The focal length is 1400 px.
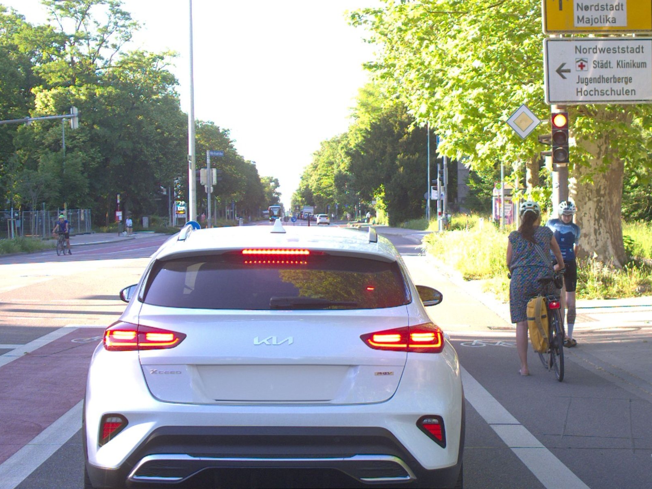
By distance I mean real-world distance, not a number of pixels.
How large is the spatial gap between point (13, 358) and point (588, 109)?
45.0ft

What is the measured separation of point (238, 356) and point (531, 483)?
2786mm

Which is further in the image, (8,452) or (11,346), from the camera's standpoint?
(11,346)

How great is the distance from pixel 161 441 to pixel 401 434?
1.07 metres

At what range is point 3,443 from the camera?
9585 mm

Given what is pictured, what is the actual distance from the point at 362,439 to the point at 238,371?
0.62m

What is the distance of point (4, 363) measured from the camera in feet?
48.0

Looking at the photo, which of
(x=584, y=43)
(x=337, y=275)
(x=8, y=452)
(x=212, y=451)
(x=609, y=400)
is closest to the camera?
(x=212, y=451)

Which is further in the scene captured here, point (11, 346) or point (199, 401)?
point (11, 346)

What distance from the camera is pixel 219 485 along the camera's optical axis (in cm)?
602

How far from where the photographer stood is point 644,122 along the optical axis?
84.9 ft

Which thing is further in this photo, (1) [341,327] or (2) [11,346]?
(2) [11,346]

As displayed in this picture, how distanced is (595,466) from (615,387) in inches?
167

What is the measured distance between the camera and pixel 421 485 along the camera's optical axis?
20.0ft

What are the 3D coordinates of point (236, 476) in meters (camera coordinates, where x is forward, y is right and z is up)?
(6.01, -0.38, -0.99)

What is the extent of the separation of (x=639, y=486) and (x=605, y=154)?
59.1 feet

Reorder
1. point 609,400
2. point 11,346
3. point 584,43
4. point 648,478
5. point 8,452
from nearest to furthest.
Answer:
point 648,478, point 8,452, point 609,400, point 11,346, point 584,43

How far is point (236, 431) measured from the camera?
6.05m

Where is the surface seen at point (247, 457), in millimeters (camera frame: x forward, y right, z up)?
(6057, -341, -915)

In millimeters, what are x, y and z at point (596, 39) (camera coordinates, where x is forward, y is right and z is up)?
(22106, 4294, 3238)

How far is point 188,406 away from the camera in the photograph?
614 centimetres

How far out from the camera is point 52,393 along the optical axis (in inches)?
479

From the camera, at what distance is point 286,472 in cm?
602
